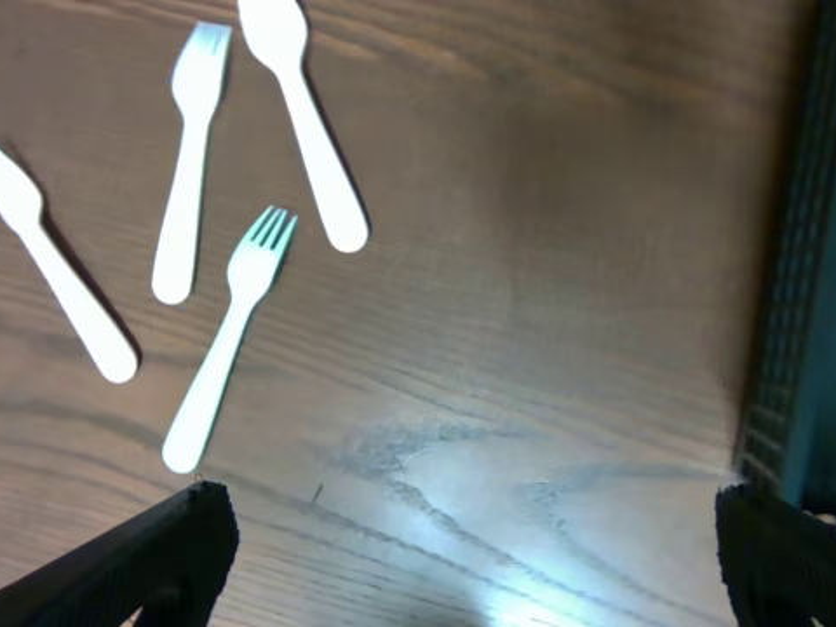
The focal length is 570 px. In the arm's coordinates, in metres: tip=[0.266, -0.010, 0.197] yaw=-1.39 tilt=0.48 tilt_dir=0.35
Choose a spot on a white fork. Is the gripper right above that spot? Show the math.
White fork: pixel (199, 68)
Spot straight below the gripper: (499, 383)
Offset right in the image: about -0.171 m
Offset up in the image: about 0.174 m
Image right, in the arm's axes = (cos(yaw), sin(yaw)) = (cos(-1.39), sin(-1.39)) = (0.180, -0.984)
Image up, in the arm's axes = (-sin(yaw), cos(yaw)) = (0.984, 0.180)
Move = offset right * image right + offset up * image up = -0.171 * (0.180, -0.984) + 0.174 * (0.984, 0.180) = (0.140, 0.200) m
Goal = tip + move = (0.266, -0.010) + (0.140, 0.200) = (0.406, 0.190) m
Length of the move = sqrt(0.140^2 + 0.200^2) = 0.244 m
Lined up (within 0.02 m)? 0.244 >= 0.02, so no
